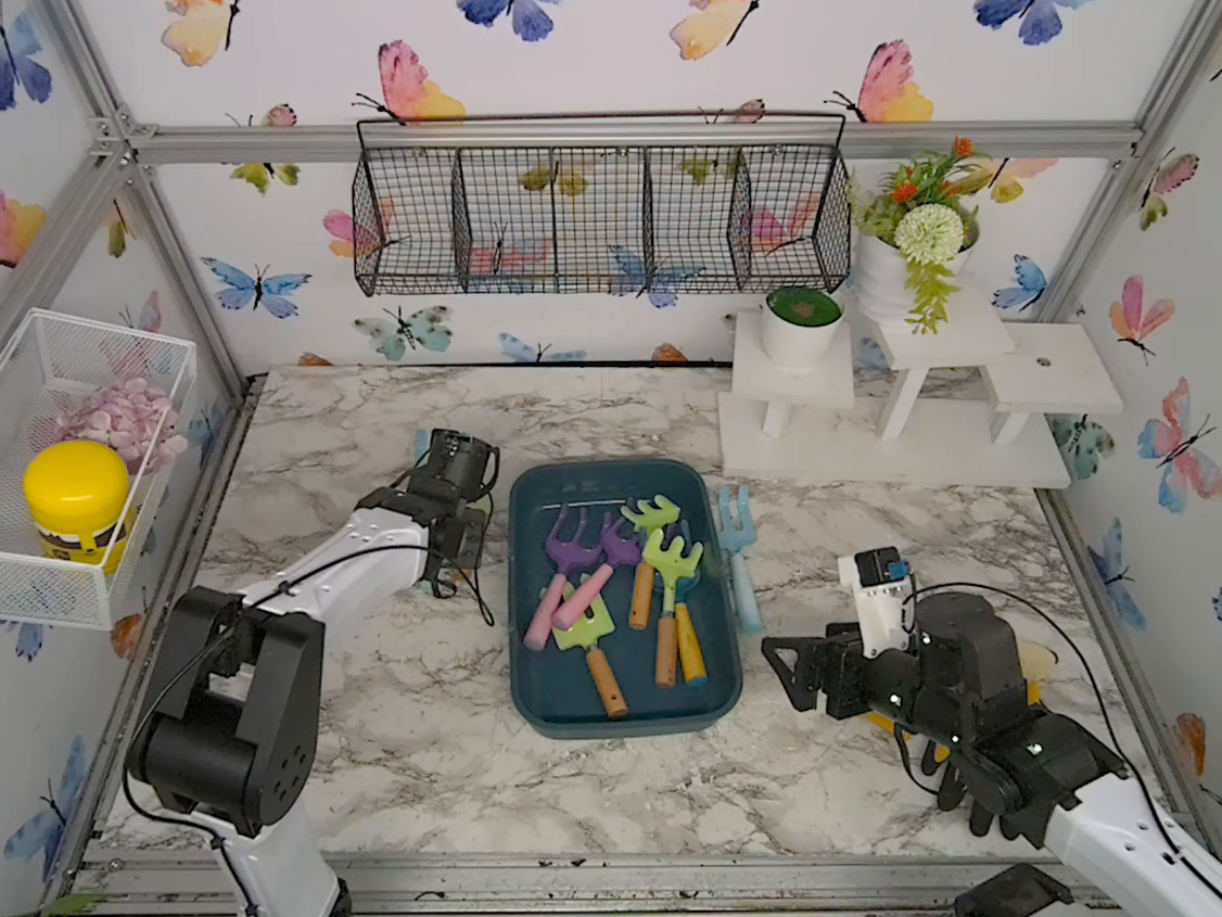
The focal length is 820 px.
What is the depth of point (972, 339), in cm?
96.2
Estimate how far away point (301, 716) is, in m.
0.498
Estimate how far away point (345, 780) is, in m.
0.869
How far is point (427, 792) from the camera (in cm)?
86.0
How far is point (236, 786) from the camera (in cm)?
47.8
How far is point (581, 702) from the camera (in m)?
0.907
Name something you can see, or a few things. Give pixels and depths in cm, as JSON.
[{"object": "teal plastic storage box", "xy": [558, 692], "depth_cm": 91.6}, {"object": "purple fork pink handle", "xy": [565, 556], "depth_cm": 103.4}, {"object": "small white pot", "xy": [804, 319], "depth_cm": 97.3}, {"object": "teal rake yellow handle", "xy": [692, 664], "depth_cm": 92.8}, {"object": "white tiered plant stand", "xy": [950, 406], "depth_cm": 121.5}, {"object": "purple rake pink handle", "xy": [619, 547], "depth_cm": 103.9}]
